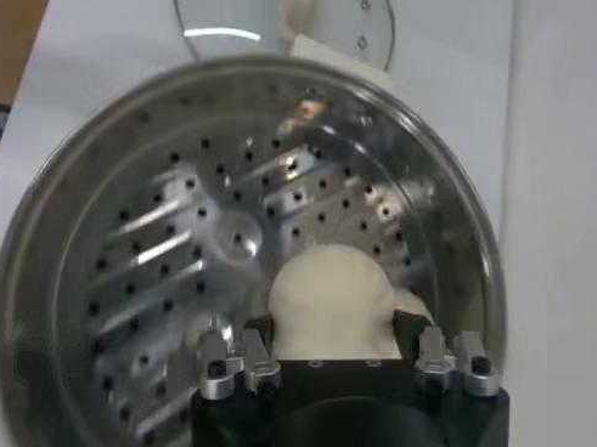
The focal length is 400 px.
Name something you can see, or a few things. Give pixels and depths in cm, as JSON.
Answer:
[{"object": "bun", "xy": [332, 298], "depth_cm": 21.6}]

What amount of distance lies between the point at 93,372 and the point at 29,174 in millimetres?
248

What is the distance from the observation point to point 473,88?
568 millimetres

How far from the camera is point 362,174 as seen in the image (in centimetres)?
33.4

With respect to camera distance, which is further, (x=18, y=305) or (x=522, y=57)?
(x=522, y=57)

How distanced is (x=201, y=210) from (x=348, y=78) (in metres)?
0.139

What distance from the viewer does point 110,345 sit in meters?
0.264

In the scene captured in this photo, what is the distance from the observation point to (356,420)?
0.127 meters

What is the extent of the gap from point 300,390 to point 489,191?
1.614ft

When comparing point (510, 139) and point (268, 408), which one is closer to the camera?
point (268, 408)

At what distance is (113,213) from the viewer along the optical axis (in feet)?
0.917

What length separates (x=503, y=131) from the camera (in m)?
0.570

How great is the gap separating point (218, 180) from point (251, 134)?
0.150ft

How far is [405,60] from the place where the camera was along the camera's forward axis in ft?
1.791

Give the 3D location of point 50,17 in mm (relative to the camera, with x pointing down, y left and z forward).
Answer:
(-220, 264, 440)

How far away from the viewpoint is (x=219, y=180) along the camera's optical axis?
0.999 feet

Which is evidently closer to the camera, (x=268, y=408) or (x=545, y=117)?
(x=268, y=408)

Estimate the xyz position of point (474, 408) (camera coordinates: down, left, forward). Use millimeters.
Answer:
(65, -62, 136)
